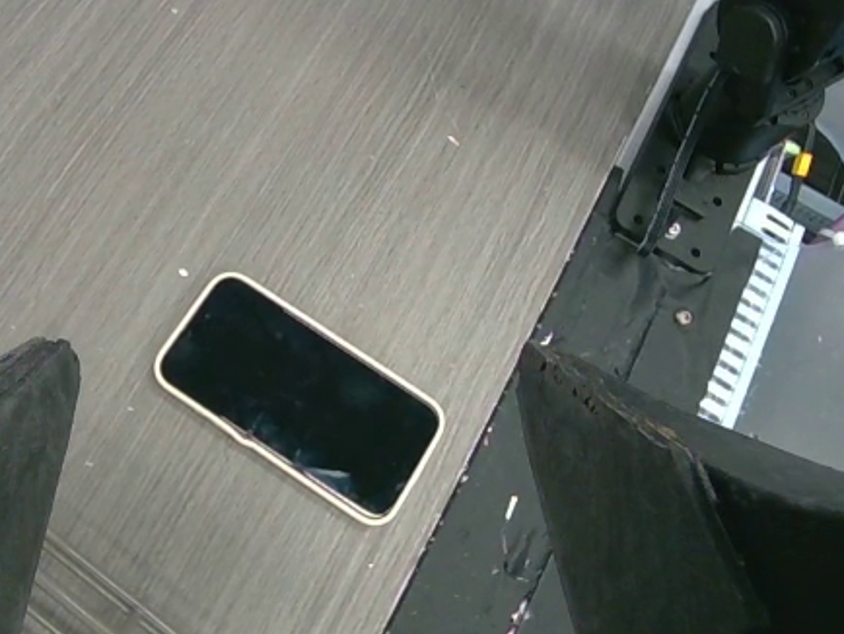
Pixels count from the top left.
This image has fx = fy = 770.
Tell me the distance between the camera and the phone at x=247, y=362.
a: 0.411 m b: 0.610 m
a
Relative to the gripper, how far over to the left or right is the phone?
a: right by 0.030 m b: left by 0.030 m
b
